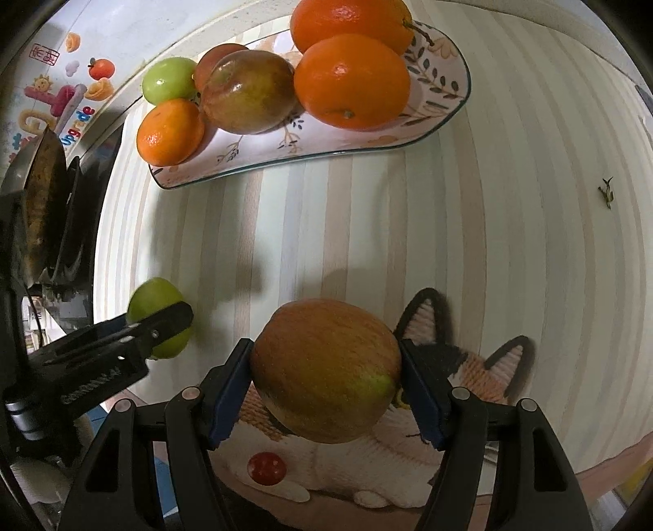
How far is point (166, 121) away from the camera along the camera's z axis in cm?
13.7

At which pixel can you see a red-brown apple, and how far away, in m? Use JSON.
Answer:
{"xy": [327, 370], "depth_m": 0.083}

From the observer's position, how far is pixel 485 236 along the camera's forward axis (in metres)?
0.12

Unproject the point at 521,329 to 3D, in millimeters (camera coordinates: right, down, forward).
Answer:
(112, 30, 110)

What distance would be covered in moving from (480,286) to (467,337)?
29mm

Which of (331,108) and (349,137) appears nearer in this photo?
(331,108)

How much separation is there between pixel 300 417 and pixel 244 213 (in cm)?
13.7

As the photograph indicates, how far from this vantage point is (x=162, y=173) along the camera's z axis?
17.0 cm

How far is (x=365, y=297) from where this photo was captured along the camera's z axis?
140mm

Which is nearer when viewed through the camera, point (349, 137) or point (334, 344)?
point (334, 344)

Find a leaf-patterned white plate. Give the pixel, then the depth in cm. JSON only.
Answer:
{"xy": [441, 102], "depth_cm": 11.1}

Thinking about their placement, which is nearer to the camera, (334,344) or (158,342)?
(334,344)

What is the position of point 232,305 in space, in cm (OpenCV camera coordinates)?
(-6.5, 2.0, 16.7)

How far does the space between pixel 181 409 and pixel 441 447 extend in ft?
0.27

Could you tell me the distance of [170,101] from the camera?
13.9 cm

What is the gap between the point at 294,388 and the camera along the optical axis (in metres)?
0.08

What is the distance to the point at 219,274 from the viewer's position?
17.2cm

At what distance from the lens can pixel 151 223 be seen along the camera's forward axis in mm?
206

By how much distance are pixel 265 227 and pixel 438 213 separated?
109mm
